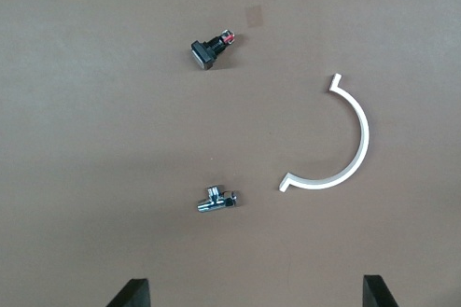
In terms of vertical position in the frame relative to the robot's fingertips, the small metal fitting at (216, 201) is further up.
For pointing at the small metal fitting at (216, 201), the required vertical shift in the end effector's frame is down.
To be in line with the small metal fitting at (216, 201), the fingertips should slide 9 cm to the left.
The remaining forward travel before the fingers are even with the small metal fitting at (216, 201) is 39 cm.
